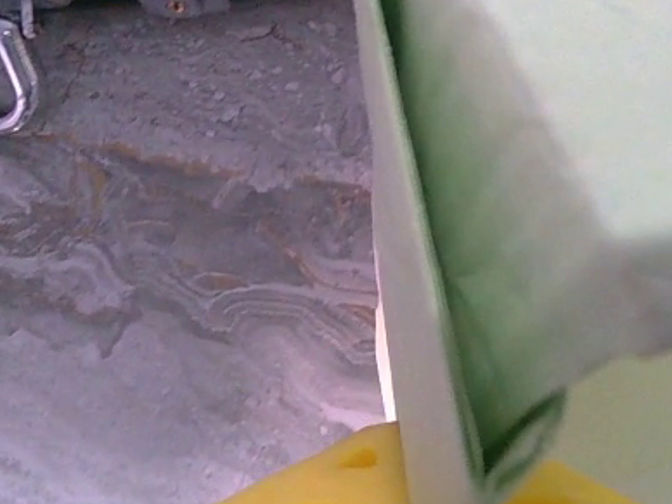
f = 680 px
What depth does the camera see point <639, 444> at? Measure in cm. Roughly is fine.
13cm
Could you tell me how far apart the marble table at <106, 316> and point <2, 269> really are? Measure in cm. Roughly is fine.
4cm
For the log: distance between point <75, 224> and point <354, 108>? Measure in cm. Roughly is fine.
10cm
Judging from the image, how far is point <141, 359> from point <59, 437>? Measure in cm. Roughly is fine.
3cm
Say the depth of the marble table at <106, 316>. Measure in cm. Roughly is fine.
23cm
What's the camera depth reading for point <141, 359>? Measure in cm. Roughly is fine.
22cm
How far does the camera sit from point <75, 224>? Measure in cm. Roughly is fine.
23cm
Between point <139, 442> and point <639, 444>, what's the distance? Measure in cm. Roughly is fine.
15cm
